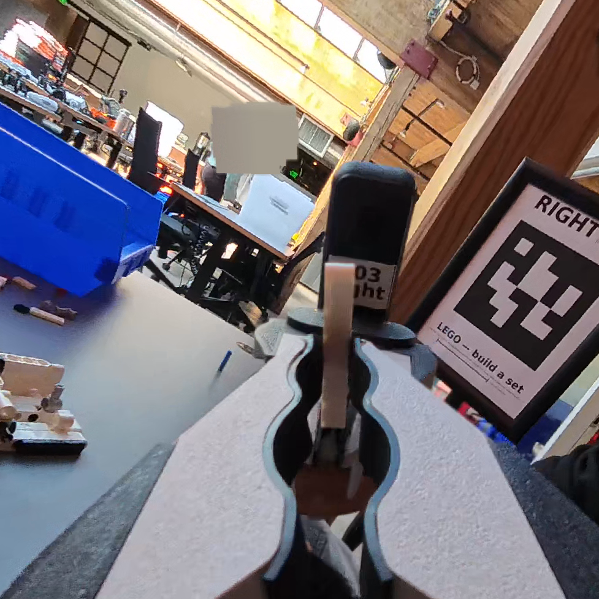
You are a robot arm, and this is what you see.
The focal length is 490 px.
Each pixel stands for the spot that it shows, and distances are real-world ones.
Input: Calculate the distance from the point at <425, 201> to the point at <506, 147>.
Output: roughly 6.4 in
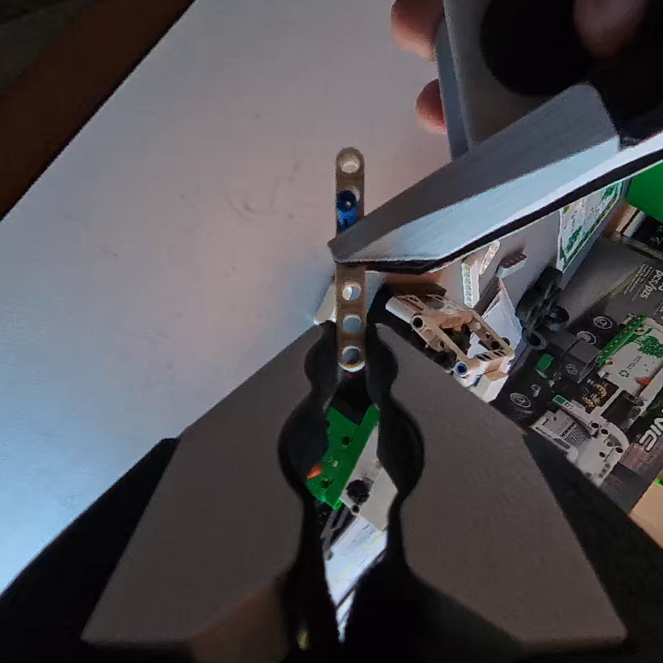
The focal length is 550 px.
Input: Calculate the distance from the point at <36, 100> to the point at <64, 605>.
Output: roughly 4.5 in
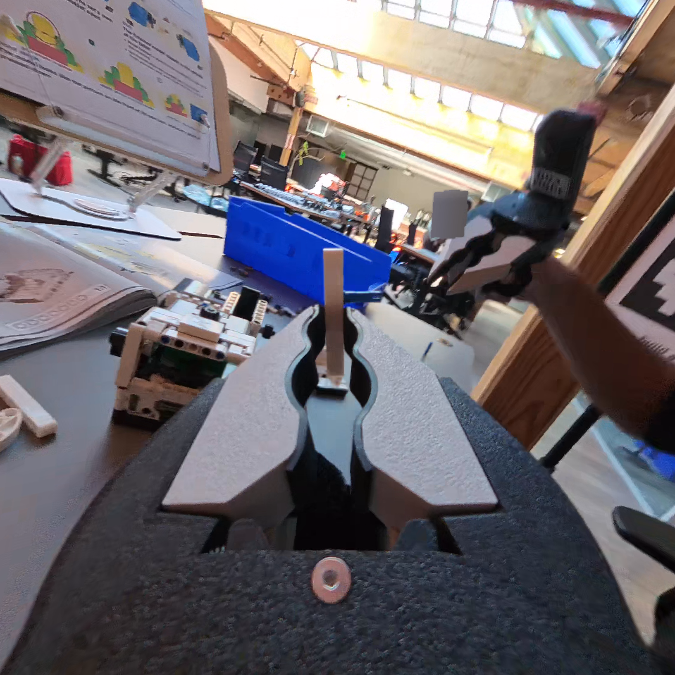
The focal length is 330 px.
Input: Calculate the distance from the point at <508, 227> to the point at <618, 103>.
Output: roughly 226.0 in
